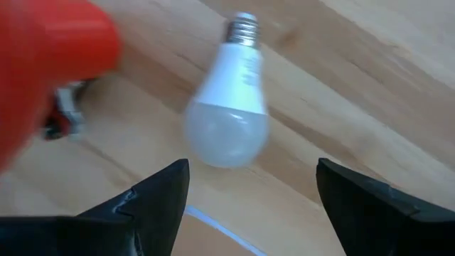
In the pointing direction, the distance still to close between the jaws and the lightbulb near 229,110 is 4.4 cm.
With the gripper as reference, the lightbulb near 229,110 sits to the left.
